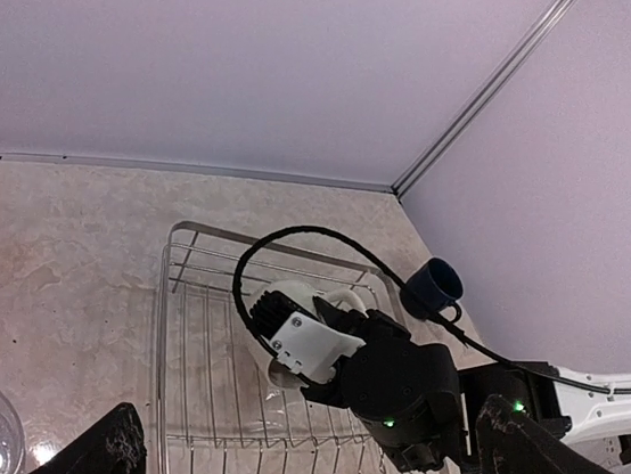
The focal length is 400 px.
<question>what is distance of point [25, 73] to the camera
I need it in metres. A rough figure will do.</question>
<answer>0.39 metres or so.</answer>
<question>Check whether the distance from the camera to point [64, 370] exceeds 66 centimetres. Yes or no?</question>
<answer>no</answer>
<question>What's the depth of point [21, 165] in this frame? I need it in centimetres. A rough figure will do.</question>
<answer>I'd say 45 centimetres.</answer>
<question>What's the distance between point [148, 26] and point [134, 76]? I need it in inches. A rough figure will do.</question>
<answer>Somewhere around 3 inches.</answer>
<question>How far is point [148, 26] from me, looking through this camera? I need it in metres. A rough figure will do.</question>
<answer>The camera is 0.43 metres from point [148, 26].</answer>
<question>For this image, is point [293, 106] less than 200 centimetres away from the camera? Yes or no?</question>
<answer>yes</answer>
